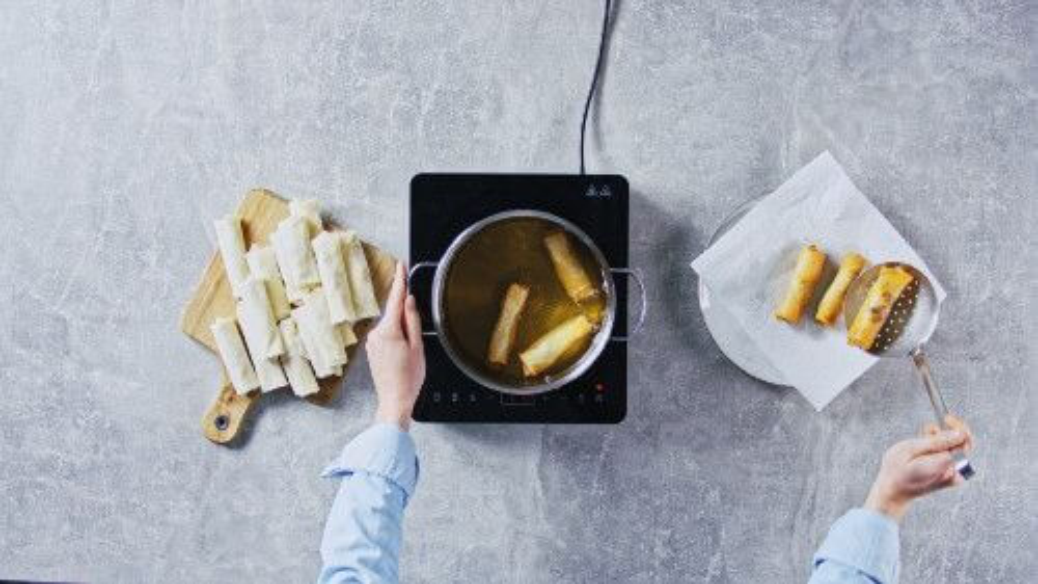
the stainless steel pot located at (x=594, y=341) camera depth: 2.2 m.
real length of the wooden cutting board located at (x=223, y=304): 0.3 m.
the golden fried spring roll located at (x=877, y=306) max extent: 0.1 m.
